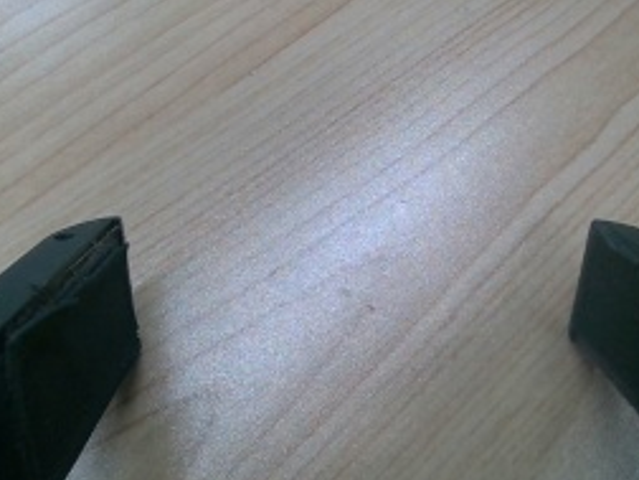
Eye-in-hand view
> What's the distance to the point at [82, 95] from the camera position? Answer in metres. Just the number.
0.127
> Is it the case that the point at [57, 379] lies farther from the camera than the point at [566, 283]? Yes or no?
no
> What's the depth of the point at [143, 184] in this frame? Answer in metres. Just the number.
0.117
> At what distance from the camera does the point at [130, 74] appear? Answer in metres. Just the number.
0.129
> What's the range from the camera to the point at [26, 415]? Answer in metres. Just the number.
0.066
